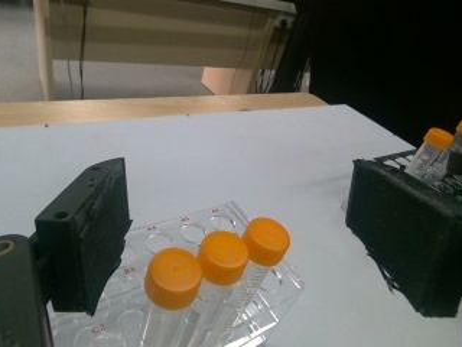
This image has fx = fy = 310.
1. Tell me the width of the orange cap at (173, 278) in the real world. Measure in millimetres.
19 millimetres
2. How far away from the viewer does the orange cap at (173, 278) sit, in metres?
0.114 metres
